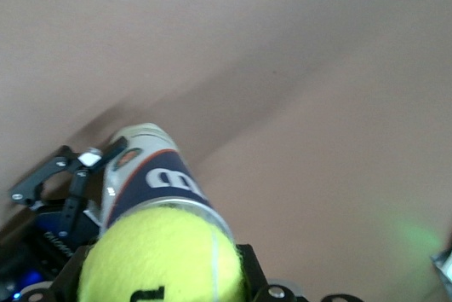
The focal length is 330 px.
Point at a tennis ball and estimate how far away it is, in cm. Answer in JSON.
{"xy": [163, 278], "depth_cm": 11.2}
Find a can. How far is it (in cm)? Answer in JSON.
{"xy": [147, 176], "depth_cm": 20.3}
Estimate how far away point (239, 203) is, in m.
0.426
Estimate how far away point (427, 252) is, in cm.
53.1
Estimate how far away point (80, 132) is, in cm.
35.5
